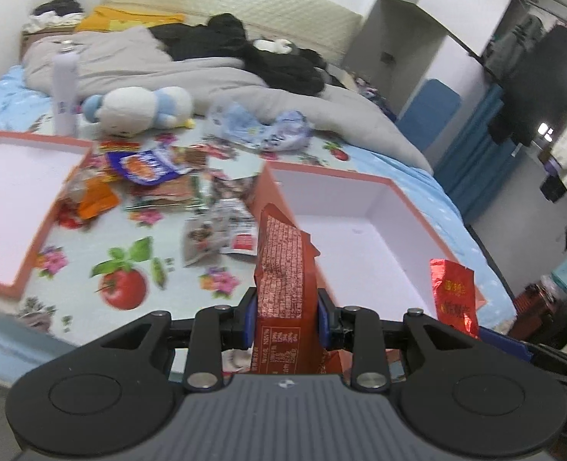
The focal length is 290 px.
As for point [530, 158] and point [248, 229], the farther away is point [530, 158].
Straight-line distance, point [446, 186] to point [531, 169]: 0.87 m.
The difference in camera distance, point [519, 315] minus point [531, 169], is -0.37 m.
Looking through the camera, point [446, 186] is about 2.34 m away.
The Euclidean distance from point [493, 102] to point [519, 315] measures 1.74 m.
